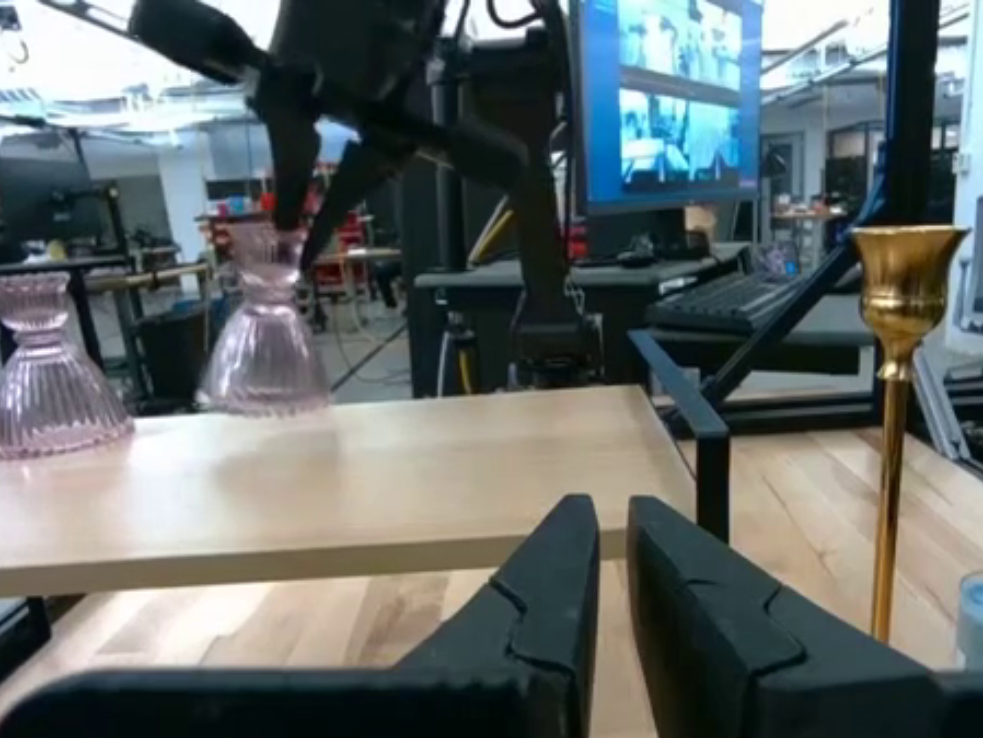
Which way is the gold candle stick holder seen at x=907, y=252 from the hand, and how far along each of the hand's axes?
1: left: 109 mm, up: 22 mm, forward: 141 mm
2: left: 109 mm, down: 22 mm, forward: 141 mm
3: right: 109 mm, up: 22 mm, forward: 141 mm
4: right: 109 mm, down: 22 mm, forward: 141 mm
3

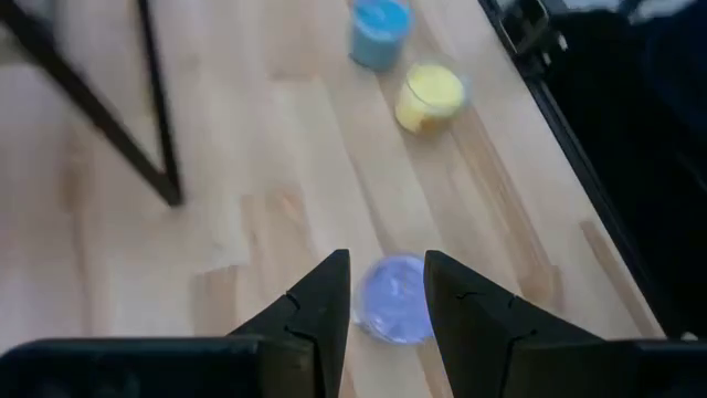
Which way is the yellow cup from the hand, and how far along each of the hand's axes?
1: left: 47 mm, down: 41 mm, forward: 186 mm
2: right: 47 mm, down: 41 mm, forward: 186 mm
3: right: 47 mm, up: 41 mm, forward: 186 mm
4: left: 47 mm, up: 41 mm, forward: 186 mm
3

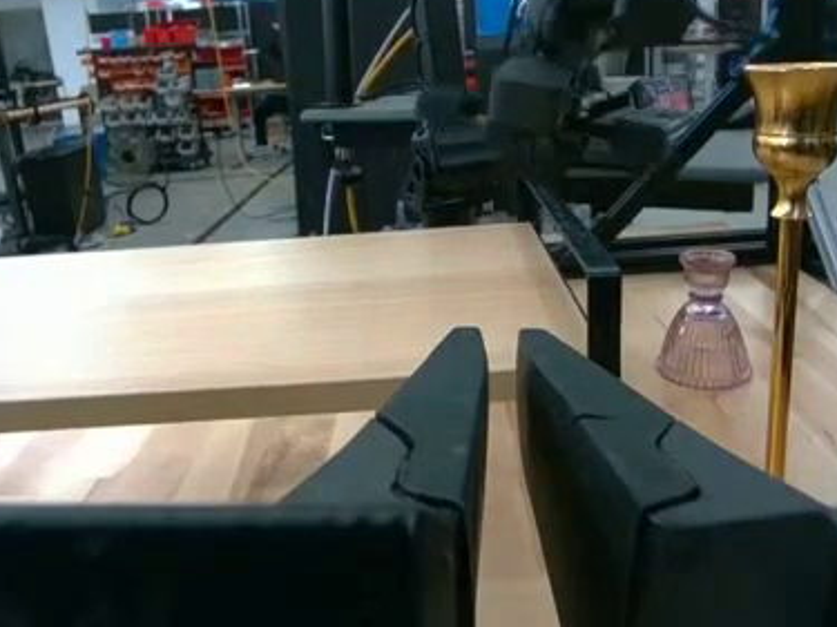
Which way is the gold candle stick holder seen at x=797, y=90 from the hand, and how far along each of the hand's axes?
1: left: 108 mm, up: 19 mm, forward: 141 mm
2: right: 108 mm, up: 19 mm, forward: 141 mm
2

